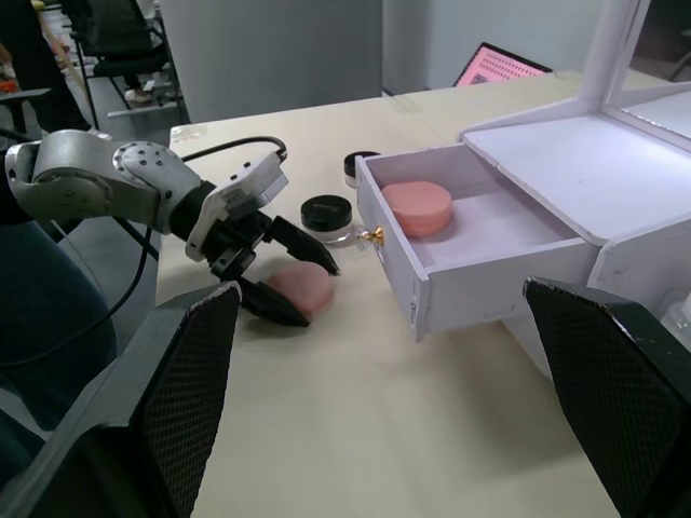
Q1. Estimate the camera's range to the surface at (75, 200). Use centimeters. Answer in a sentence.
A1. From the lens, the surface at (75, 200) is about 31.5 cm away.

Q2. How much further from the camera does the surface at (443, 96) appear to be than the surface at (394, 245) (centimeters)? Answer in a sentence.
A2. Compared with the surface at (394, 245), the surface at (443, 96) is farther from the lens by 52.4 cm.

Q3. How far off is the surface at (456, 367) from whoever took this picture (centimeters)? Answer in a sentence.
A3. From the lens, the surface at (456, 367) is about 30.3 cm away.

